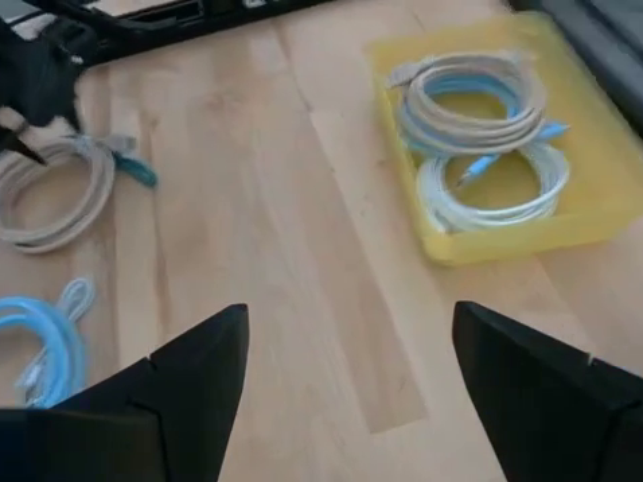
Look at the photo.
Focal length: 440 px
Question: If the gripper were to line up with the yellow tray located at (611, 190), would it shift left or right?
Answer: Right

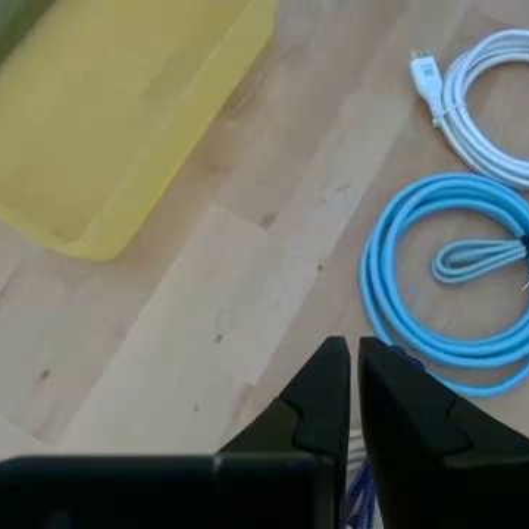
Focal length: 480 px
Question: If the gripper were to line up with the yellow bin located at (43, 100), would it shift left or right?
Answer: Left

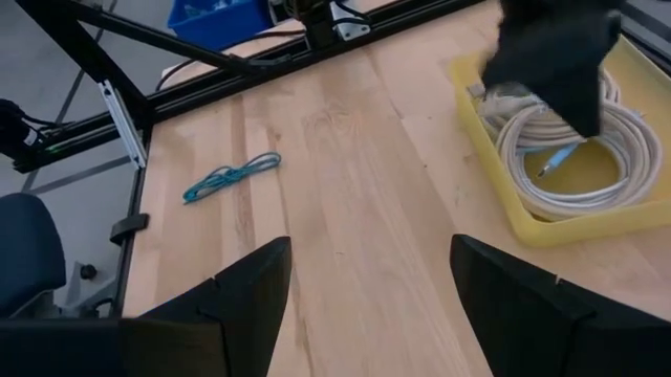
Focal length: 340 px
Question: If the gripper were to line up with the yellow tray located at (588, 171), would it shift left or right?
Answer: Right

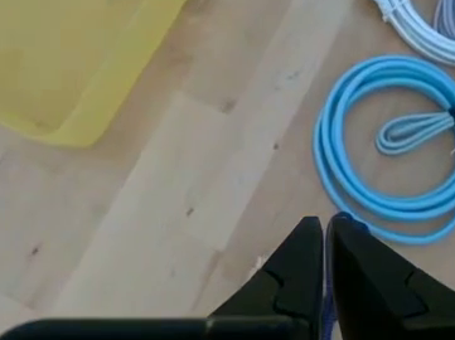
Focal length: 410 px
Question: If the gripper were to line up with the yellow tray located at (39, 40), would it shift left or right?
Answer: Left

